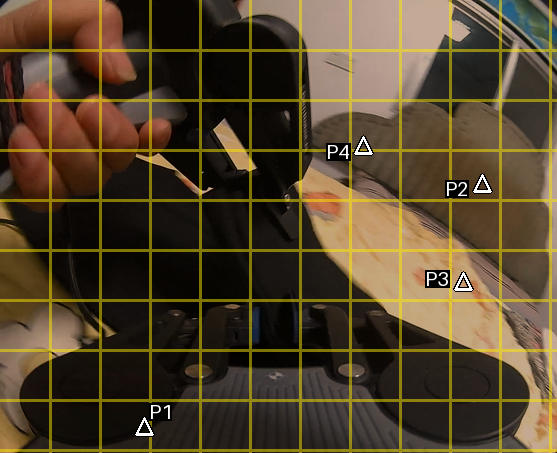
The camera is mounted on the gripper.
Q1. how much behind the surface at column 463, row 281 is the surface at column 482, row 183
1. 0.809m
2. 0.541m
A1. 2. 0.541m

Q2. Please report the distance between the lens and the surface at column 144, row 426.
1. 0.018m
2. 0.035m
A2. 2. 0.035m

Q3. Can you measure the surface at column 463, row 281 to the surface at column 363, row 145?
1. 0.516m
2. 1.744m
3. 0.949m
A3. 3. 0.949m

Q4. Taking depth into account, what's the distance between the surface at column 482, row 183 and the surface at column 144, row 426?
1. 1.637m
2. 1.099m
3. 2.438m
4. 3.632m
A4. 1. 1.637m

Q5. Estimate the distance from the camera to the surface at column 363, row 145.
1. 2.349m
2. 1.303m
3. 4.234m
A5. 2. 1.303m

